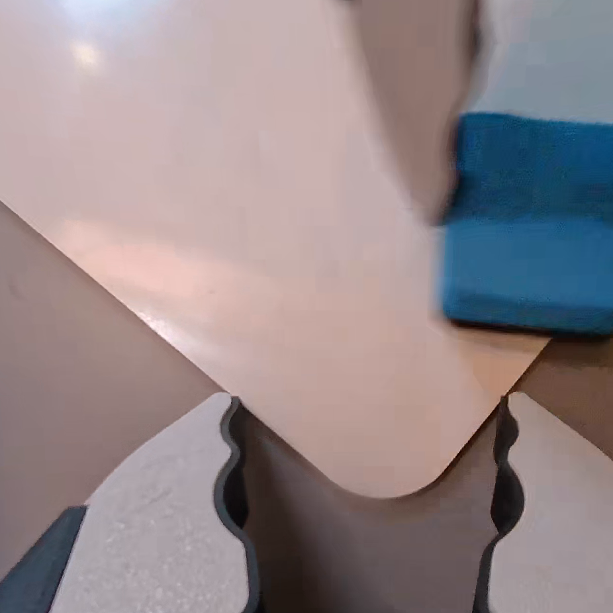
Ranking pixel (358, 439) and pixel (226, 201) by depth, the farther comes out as pixel (226, 201).
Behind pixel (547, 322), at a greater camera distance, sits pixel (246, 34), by 6 centimetres.
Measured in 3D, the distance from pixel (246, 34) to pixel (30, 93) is 7 centimetres.
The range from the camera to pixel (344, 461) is 14 centimetres.
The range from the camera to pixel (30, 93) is 19 centimetres.
